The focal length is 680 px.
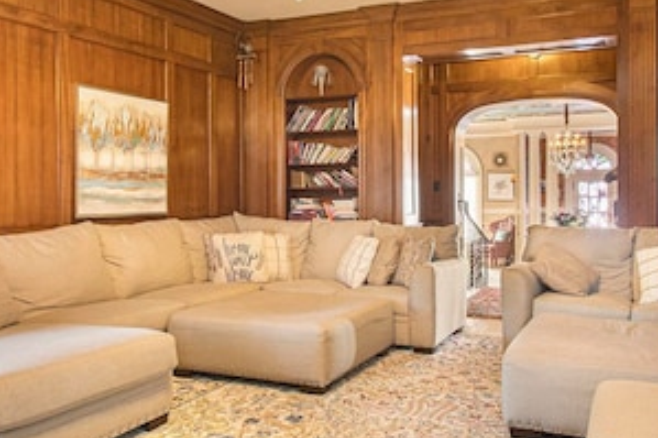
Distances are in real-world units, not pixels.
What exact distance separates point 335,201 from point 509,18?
7.34 ft

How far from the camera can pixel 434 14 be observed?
5.53 metres

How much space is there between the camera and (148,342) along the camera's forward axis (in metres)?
3.25

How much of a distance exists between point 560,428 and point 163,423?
186 cm

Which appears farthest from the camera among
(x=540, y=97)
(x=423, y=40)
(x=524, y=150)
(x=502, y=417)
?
(x=524, y=150)

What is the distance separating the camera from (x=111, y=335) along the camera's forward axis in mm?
3235

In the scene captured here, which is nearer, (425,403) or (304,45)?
(425,403)

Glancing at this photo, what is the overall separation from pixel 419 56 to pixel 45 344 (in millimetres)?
3784

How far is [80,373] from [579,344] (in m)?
2.20

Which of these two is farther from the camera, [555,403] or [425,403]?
[425,403]

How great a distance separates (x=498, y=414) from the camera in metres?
3.49

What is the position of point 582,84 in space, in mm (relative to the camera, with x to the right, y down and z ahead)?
(2603, -1385, 6742)

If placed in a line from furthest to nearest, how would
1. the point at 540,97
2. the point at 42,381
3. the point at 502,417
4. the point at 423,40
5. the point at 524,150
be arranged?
the point at 524,150 > the point at 540,97 > the point at 423,40 > the point at 502,417 > the point at 42,381

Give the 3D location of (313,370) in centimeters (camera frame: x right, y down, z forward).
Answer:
(-7, 81, 382)

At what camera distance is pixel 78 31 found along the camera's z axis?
4625 mm

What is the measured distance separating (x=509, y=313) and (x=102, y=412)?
241cm

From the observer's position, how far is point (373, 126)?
5.82 meters

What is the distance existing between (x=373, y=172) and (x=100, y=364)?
3322 millimetres

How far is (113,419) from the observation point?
3154 millimetres

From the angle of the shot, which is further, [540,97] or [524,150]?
[524,150]

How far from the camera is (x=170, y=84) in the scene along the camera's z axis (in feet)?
18.1

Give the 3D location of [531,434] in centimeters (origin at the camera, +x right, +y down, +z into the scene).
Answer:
(93, 96, 317)

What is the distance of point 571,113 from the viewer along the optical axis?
10679 mm
